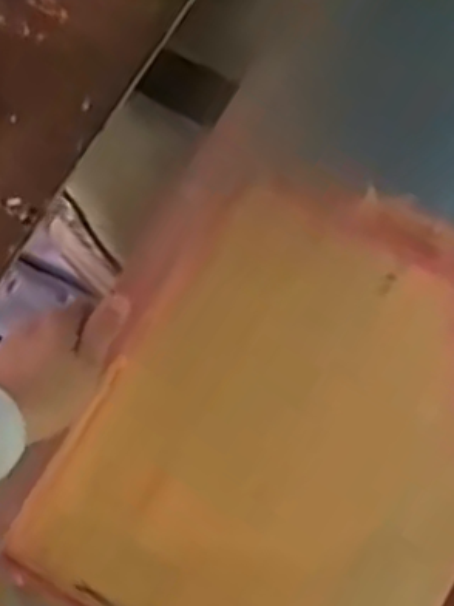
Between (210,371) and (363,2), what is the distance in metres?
0.31

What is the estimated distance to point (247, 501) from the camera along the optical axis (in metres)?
0.61

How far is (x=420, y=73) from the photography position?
704 mm

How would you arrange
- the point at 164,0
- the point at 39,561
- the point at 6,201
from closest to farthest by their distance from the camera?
the point at 39,561, the point at 6,201, the point at 164,0

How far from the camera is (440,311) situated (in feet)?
2.17

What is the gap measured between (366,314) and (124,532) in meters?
0.23

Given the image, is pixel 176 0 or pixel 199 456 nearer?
pixel 199 456

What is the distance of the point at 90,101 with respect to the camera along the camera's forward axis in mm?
701

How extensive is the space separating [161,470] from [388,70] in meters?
0.35

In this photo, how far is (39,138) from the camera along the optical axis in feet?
2.23

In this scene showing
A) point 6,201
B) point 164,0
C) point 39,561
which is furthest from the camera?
point 164,0

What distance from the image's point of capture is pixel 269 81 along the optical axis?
0.67 metres

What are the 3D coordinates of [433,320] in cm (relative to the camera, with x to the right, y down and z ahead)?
(14.5, 1.2, 65.6)

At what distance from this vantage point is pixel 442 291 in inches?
26.25

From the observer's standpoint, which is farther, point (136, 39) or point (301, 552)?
point (136, 39)

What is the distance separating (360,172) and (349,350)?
0.14 metres

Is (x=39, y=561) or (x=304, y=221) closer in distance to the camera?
(x=39, y=561)

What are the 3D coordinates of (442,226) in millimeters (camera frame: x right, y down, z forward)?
(159, -57, 689)

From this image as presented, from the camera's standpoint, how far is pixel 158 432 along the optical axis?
0.62m

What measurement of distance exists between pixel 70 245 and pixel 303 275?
2.185 feet

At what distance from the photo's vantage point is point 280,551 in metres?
0.60

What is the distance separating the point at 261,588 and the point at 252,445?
3.66 inches

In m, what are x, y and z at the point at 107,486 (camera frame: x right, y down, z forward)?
(-0.081, 0.124, 0.605)
